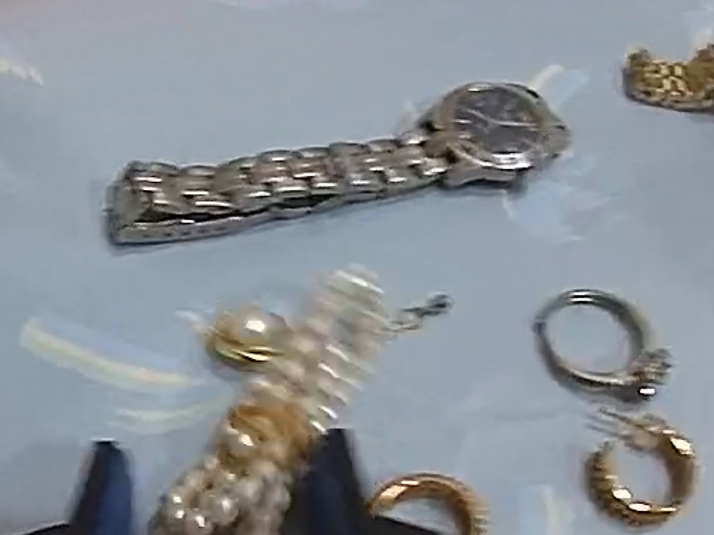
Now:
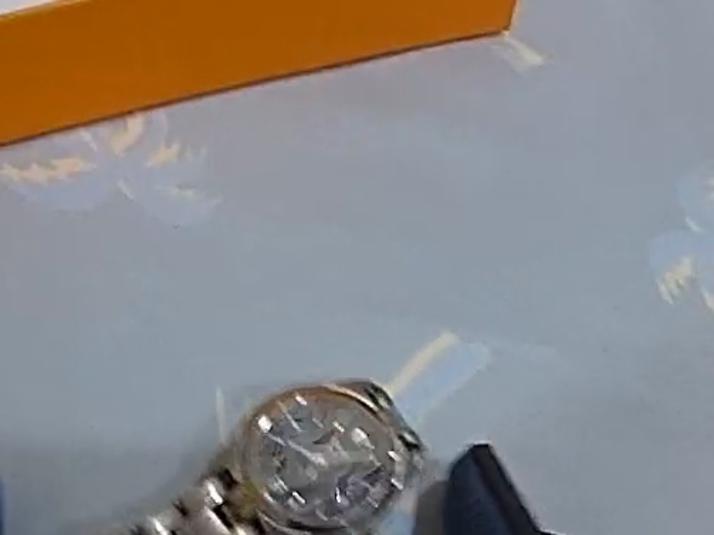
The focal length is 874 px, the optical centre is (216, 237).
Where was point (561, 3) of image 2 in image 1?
out of view
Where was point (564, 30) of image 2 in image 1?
out of view
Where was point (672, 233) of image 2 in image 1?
[692, 11]
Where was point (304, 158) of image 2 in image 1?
out of view
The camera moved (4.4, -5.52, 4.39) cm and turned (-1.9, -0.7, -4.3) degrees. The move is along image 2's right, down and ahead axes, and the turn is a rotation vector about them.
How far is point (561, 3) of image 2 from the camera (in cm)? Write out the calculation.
Match in image 1: out of view, so can't triangulate
Estimated depth ≈ 19.4 cm
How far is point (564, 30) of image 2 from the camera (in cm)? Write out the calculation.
Match in image 1: out of view, so can't triangulate
Estimated depth ≈ 18.8 cm
